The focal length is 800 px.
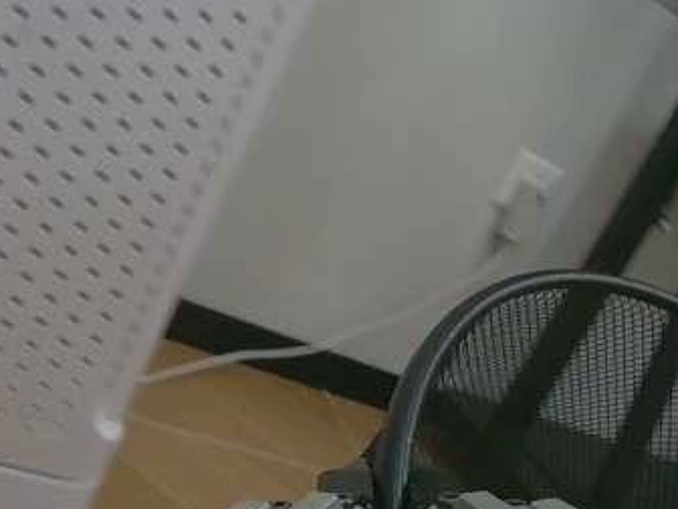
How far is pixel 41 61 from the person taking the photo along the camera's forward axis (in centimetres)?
40.6

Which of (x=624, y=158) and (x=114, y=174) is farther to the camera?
(x=624, y=158)

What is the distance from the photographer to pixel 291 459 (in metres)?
0.885

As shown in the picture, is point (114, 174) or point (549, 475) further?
point (549, 475)

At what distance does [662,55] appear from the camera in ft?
3.620

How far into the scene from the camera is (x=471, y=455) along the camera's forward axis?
39.31 inches

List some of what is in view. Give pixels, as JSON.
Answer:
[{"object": "bin", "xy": [666, 453]}]

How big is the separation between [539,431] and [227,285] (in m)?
0.495

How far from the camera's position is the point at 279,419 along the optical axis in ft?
3.168

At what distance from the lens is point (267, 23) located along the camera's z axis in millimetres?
435

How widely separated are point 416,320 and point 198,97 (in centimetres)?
73.9

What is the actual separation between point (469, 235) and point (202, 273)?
1.213 ft

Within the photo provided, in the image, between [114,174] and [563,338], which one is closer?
[114,174]

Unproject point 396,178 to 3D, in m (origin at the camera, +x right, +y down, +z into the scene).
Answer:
(0.075, -0.098, 1.049)

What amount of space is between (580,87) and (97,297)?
2.692 feet

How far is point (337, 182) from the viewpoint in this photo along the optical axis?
1028mm

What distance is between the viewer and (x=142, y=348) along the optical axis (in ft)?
1.580

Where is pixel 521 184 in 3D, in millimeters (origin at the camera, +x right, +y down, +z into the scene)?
(250, -94, 1094)
